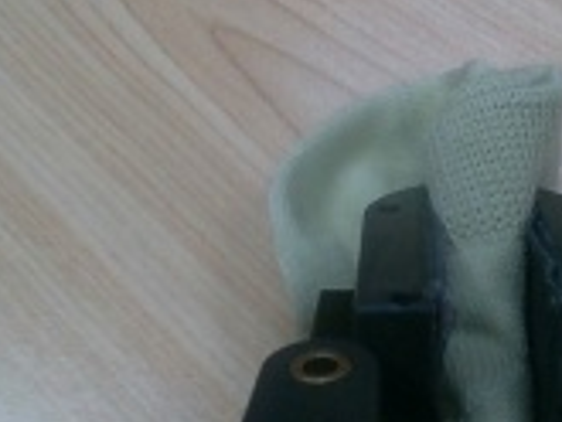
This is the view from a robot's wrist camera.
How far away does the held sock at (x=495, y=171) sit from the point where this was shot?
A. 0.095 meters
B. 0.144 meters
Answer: A
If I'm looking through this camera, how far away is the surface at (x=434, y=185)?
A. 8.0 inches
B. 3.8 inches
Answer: B
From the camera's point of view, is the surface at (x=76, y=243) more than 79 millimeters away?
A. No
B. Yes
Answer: B
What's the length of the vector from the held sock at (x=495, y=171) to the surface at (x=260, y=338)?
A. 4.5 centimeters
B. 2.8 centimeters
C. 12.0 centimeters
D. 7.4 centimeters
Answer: A
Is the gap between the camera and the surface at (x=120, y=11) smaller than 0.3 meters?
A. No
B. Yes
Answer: B
